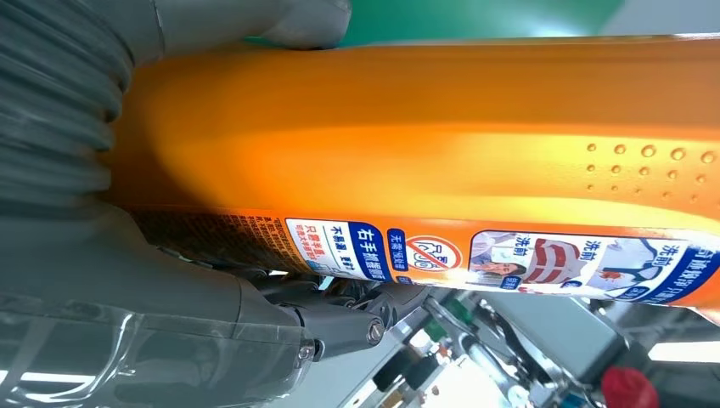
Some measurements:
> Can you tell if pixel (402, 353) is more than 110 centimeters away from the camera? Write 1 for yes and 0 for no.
1
